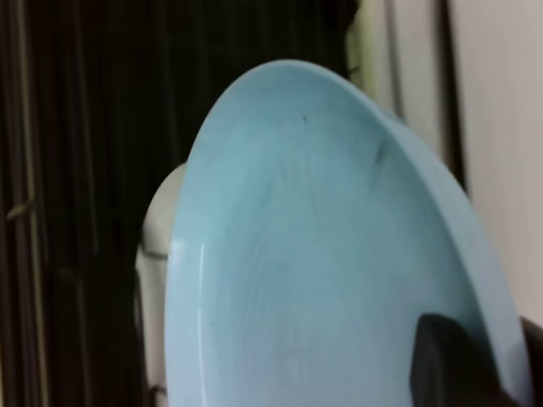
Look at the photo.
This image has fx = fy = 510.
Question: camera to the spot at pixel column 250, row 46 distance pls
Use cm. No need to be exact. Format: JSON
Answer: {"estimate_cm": 42}

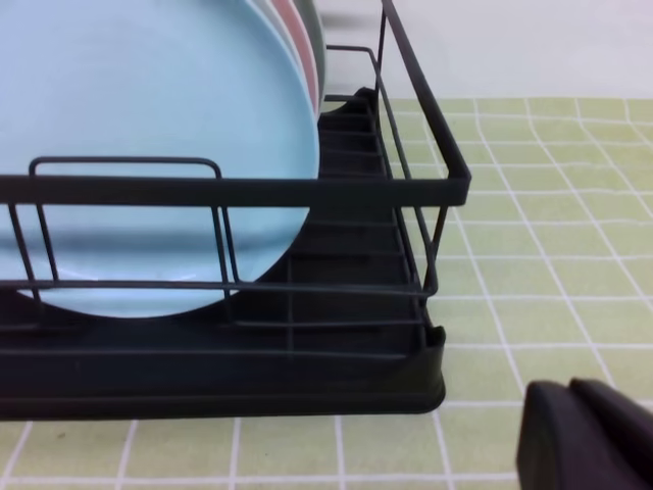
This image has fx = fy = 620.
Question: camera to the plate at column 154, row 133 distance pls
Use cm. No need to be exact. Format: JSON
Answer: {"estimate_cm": 29}

